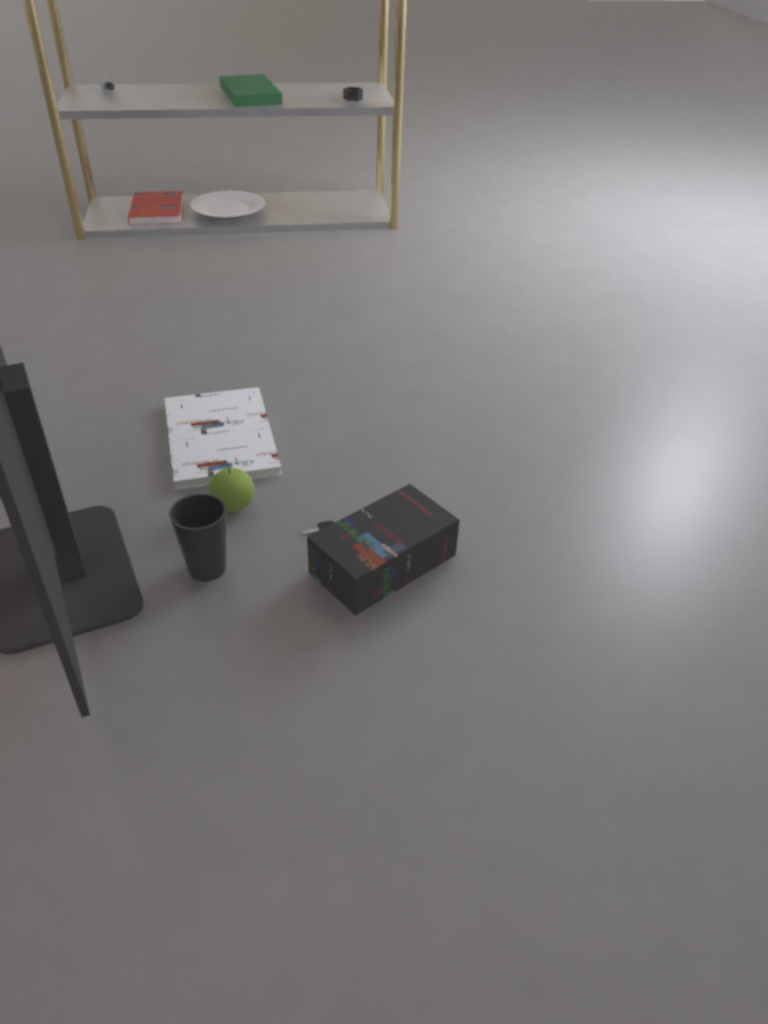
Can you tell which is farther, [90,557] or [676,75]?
[676,75]

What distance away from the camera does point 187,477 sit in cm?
112.6

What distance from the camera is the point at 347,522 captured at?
38.98 inches

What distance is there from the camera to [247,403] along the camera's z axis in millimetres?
1276

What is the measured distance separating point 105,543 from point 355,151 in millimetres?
1747

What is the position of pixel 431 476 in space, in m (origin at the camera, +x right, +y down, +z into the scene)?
(0.070, -0.052, 1.168)

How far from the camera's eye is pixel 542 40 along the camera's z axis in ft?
12.239

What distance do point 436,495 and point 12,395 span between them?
56.6cm

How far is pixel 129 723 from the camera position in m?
0.834

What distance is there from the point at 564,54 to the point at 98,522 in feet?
11.082

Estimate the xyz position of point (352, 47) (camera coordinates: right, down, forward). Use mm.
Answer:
(-138, -2034, 3496)

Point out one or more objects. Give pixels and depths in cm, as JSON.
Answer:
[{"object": "box", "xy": [382, 547], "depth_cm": 95.7}, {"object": "cup", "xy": [202, 541], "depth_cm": 94.0}]

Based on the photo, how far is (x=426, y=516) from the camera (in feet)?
3.290

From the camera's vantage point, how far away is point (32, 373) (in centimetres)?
135.8

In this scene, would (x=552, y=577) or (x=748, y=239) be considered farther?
(x=748, y=239)

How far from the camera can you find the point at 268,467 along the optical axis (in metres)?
1.149

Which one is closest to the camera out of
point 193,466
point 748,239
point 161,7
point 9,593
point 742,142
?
point 9,593

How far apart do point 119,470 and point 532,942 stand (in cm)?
82.1
